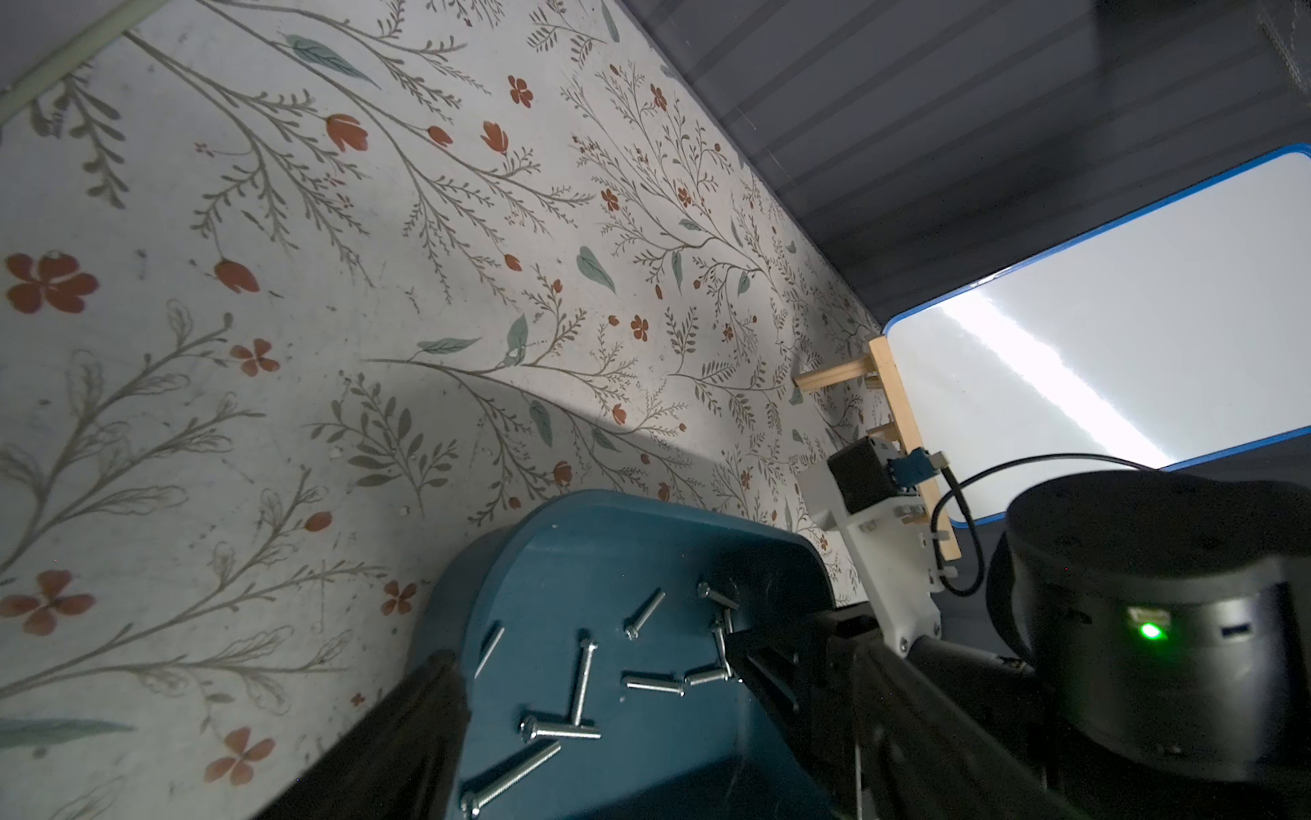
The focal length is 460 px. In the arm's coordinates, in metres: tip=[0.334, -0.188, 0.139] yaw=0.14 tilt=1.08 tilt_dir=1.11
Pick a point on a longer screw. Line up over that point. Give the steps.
Longer screw: at (584, 644)
Spot straight below the gripper: (427, 633)
Offset right in the picture ≈ 0.073 m
Offset up in the picture ≈ -0.009 m
Picture right, in the arm's axes = (cos(yaw), sin(yaw)) = (cos(0.14), sin(0.14)) = (0.990, 0.140)
Picture up, in the arm's axes = (-sin(yaw), cos(yaw)) = (-0.140, 0.990)
Move = offset right × picture right + offset up × picture up = 0.073 × (0.990, 0.140) + (-0.009) × (-0.140, 0.990) = (0.074, 0.001) m
New position = tip + move = (0.334, -0.188) + (0.074, 0.001) = (0.408, -0.187) m
Length of the move = √(0.074² + 0.001²) = 0.074 m
Already lined up (within 0.02 m)? 0.074 ≥ 0.02, so no
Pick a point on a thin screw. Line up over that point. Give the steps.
Thin screw: at (639, 622)
Spot straight below the gripper: (427, 633)
Offset right in the picture ≈ 0.109 m
Offset up in the picture ≈ -0.001 m
Picture right, in the arm's axes = (cos(yaw), sin(yaw)) = (cos(0.14), sin(0.14)) = (0.990, 0.140)
Picture up, in the arm's axes = (-sin(yaw), cos(yaw)) = (-0.140, 0.990)
Move = offset right × picture right + offset up × picture up = 0.109 × (0.990, 0.140) + (-0.001) × (-0.140, 0.990) = (0.108, 0.014) m
New position = tip + move = (0.334, -0.188) + (0.108, 0.014) = (0.442, -0.174) m
Length of the move = √(0.108² + 0.014²) = 0.109 m
Already lined up (within 0.02 m)? 0.109 ≥ 0.02, so no
